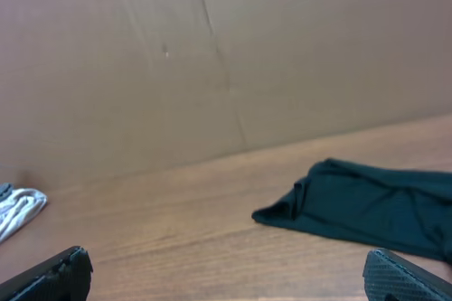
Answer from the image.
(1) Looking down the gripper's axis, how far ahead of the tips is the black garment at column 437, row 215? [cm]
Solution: Roughly 18.6cm.
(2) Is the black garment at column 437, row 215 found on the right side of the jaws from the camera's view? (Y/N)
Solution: Y
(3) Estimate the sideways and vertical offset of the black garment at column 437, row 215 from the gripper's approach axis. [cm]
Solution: 22.5cm right; 11.6cm down.
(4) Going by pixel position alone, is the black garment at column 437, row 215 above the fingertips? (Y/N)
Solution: Y.
